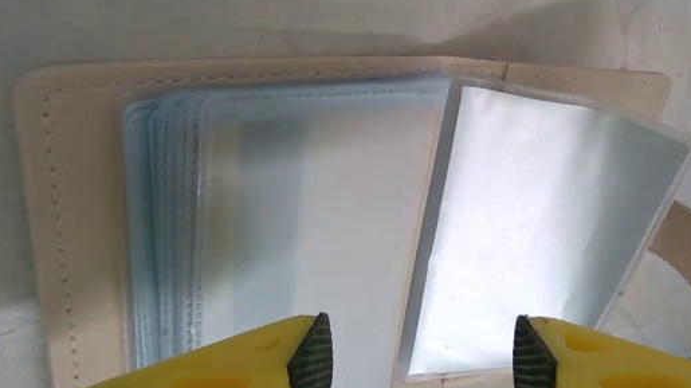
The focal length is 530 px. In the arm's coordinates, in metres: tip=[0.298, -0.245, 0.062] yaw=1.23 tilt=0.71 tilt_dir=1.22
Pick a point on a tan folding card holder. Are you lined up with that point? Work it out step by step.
Tan folding card holder: pixel (70, 108)
Going straight down, the gripper lands at: (322, 254)
Error right in the image: about -0.036 m
Error up in the image: about 0.041 m
Image right, in the arm's axes = (cos(yaw), sin(yaw)) = (cos(1.23), sin(1.23)) = (0.334, 0.942)
Image up, in the arm's axes = (-sin(yaw), cos(yaw)) = (-0.942, 0.334)
Move = error right * image right + error up * image up = -0.036 * (0.334, 0.942) + 0.041 * (-0.942, 0.334) = (-0.051, -0.020) m
Goal = tip + move = (0.298, -0.245) + (-0.051, -0.020) = (0.247, -0.265) m
Length of the move = sqrt((-0.051)^2 + (-0.020)^2) = 0.055 m
Lined up (within 0.02 m)? 0.055 >= 0.02, so no
